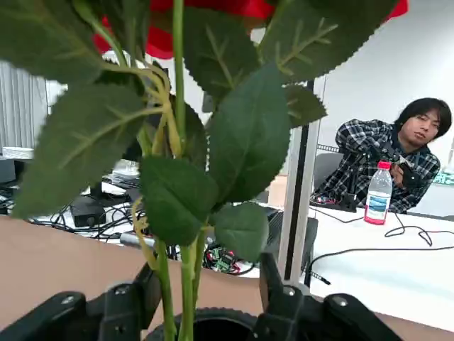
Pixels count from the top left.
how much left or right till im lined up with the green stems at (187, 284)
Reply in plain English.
1.0 cm left, more or less.
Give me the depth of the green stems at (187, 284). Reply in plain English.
About 12.5 cm.
